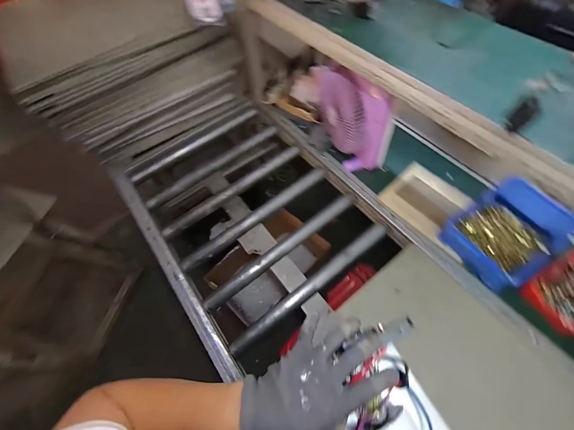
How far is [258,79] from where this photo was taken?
1.059 m

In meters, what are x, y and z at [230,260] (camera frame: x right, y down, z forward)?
(-0.264, 0.211, 1.192)

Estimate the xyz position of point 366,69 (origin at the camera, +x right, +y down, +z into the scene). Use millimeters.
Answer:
(185, -340, 594)

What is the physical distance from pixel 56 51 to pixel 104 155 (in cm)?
44.7

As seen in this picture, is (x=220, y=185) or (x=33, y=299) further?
(x=33, y=299)

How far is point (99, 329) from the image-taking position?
1.385m

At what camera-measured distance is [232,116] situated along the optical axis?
1.145m

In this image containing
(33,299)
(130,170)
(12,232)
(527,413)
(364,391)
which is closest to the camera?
(364,391)

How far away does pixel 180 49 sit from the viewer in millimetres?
907

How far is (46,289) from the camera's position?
1.619m

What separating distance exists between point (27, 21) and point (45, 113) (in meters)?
0.458

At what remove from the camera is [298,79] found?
1087 millimetres

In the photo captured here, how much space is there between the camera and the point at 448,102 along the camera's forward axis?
49.3 cm

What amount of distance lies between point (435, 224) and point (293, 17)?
0.703 meters

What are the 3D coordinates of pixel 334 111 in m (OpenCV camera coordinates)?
(0.149, -0.325, 0.800)

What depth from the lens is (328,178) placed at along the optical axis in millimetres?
968

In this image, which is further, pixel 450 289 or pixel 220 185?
pixel 220 185

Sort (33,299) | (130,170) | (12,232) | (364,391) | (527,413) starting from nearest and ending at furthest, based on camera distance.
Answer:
(364,391) → (527,413) → (12,232) → (130,170) → (33,299)

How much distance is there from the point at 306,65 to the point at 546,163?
99.7 cm

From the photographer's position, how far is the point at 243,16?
86.0 centimetres

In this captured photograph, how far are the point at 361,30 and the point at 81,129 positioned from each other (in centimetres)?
95.5

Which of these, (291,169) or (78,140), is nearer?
(78,140)

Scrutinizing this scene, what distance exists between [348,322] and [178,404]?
0.216m
